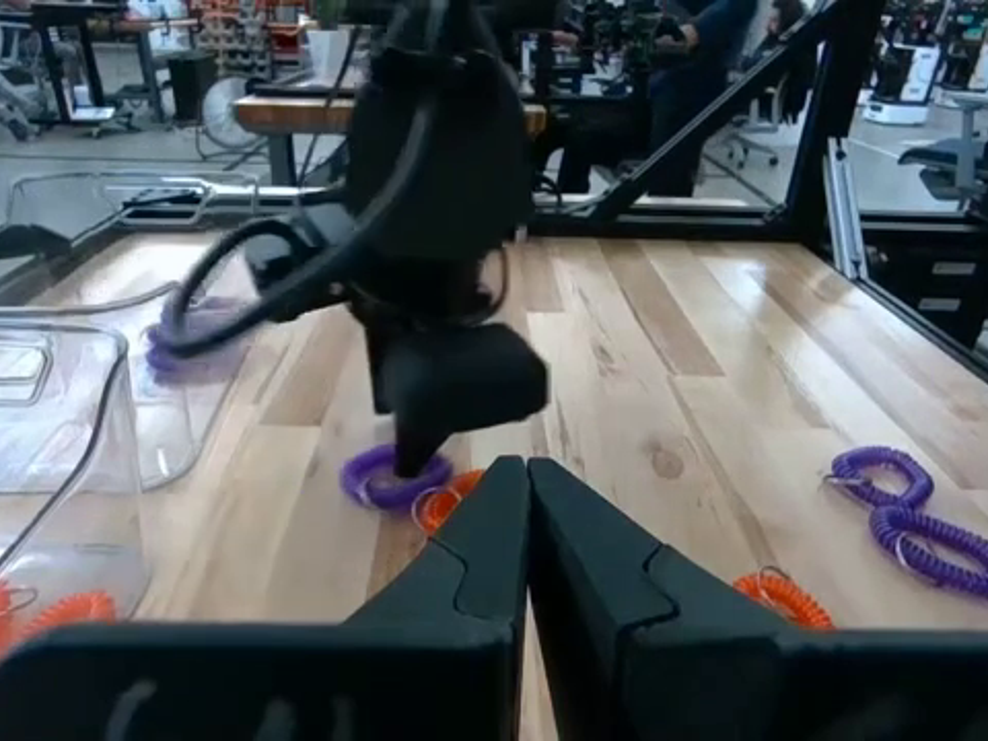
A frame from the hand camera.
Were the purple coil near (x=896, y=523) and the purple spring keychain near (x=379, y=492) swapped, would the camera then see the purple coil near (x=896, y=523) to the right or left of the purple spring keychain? Left.
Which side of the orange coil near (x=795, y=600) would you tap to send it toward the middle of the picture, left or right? Right.
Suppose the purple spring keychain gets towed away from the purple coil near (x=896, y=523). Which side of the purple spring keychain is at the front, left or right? Left.
